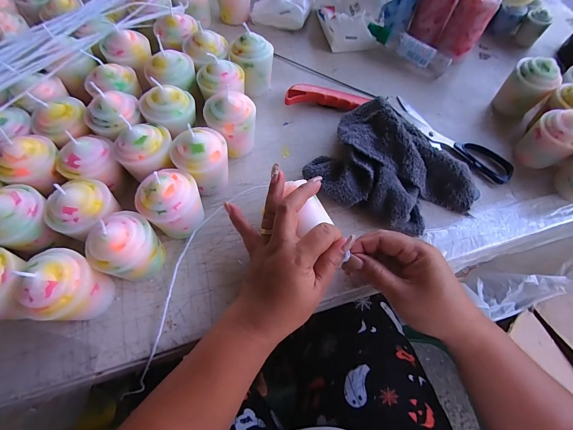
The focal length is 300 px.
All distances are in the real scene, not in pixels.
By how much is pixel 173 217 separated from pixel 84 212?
80mm

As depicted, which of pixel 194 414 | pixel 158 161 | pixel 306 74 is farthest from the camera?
pixel 306 74

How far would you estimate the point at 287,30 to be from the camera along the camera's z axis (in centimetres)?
50.0

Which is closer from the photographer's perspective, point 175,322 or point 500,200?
point 175,322

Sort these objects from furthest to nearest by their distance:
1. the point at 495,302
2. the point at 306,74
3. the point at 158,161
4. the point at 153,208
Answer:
the point at 306,74 > the point at 495,302 > the point at 158,161 > the point at 153,208

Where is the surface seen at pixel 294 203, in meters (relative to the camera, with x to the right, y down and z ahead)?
(0.007, -0.010, 0.265)

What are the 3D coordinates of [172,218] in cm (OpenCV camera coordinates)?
(-10.6, 0.3, 27.7)

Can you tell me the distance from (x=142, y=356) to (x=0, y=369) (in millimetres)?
121

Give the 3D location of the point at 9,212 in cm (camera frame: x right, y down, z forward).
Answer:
(-24.2, -0.2, 26.0)

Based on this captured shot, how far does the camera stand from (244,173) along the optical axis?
1.205ft

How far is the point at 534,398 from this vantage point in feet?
0.795

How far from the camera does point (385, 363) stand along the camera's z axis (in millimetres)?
408

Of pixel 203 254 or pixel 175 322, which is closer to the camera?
pixel 175 322

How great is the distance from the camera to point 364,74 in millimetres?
464

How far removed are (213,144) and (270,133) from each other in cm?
11.6

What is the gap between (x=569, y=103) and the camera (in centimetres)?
36.2

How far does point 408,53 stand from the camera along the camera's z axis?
0.450 metres

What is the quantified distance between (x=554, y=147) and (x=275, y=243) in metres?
0.342

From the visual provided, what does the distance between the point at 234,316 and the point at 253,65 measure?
30.8 centimetres

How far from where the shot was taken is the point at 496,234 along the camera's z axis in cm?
34.0

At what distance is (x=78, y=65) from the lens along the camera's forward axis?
35.6 cm

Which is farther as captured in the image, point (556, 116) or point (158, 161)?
point (556, 116)

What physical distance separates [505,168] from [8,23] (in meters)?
0.654
